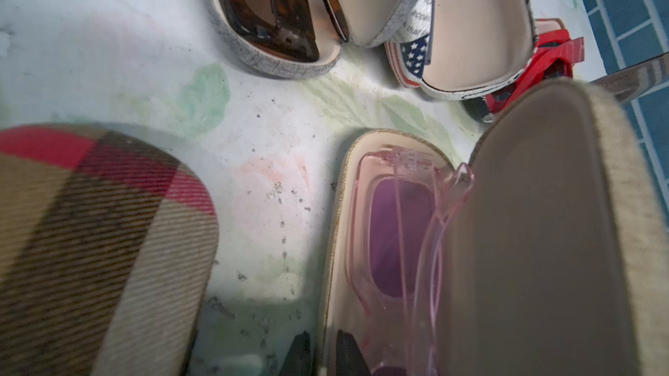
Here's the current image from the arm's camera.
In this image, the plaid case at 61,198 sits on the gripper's left.
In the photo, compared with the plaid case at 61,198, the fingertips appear lower.
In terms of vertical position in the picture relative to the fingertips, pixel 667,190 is further up.
